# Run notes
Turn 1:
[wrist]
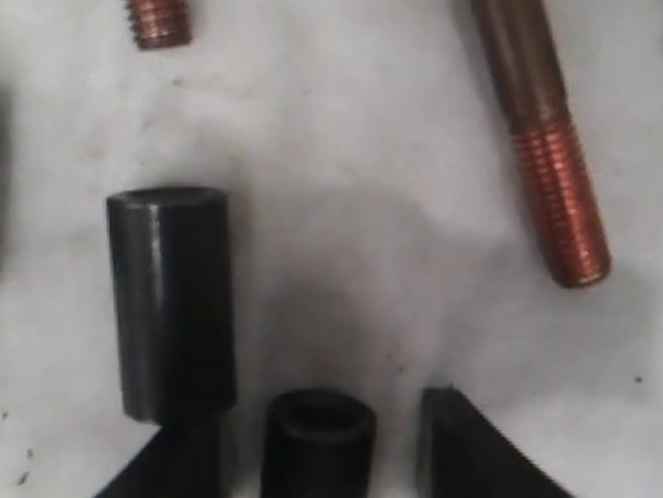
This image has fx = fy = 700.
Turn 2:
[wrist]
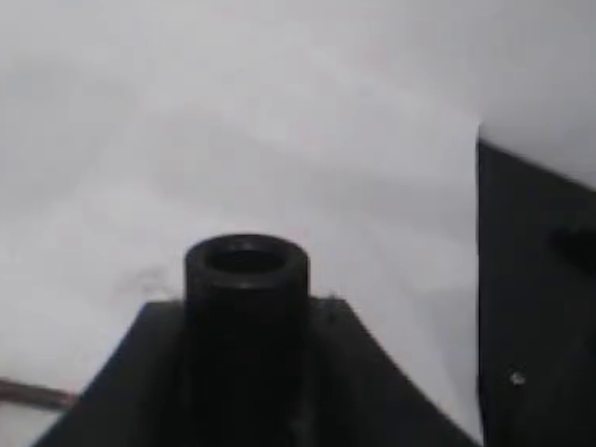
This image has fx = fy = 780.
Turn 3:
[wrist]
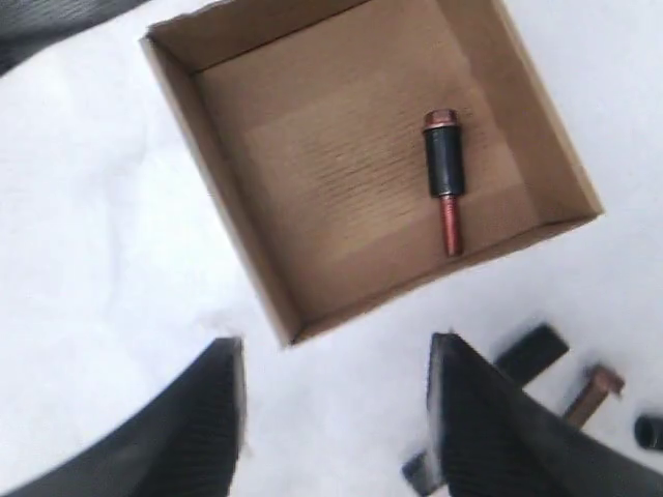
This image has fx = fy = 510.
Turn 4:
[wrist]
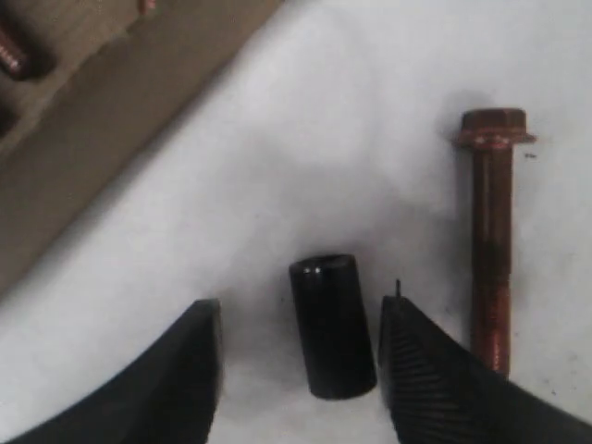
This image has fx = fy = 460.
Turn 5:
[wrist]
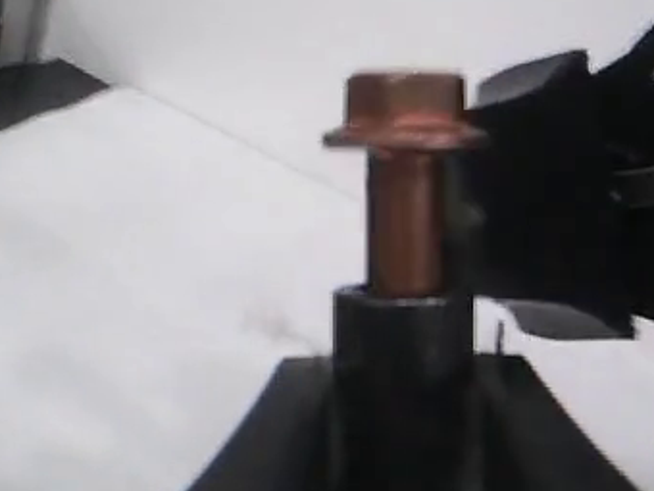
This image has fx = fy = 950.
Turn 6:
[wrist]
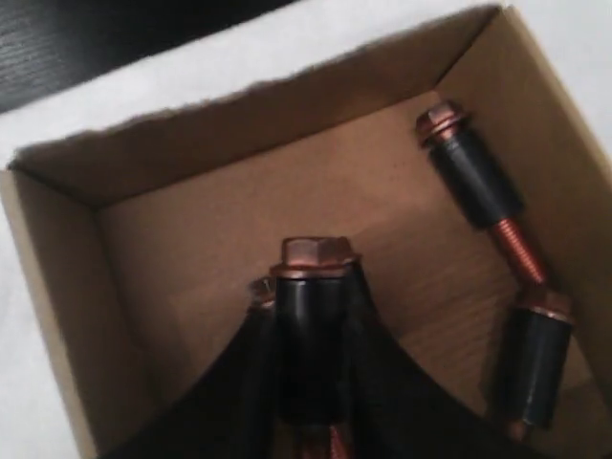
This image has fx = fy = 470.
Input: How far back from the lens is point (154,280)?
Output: About 160 mm
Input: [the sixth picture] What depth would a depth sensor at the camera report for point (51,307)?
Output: About 112 mm
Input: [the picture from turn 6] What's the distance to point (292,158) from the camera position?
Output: About 176 mm
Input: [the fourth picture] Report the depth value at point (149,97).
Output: About 108 mm
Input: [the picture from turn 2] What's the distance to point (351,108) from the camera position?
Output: About 645 mm
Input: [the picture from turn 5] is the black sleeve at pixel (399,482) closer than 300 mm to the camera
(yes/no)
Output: Yes
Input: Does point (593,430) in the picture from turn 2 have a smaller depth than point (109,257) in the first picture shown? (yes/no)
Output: No
